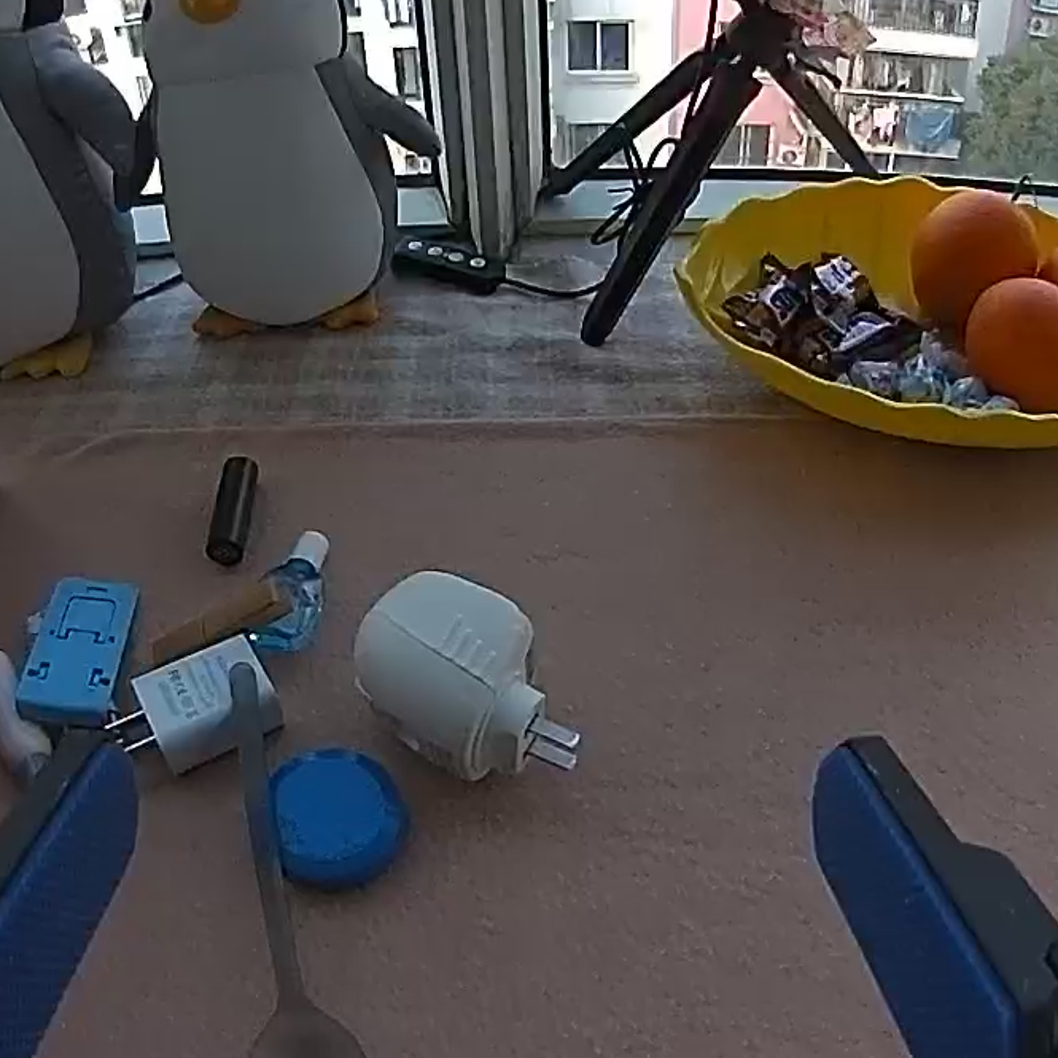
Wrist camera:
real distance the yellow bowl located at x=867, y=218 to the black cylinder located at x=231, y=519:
15.2 in
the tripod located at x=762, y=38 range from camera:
17.2 in
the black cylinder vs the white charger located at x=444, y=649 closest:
the white charger
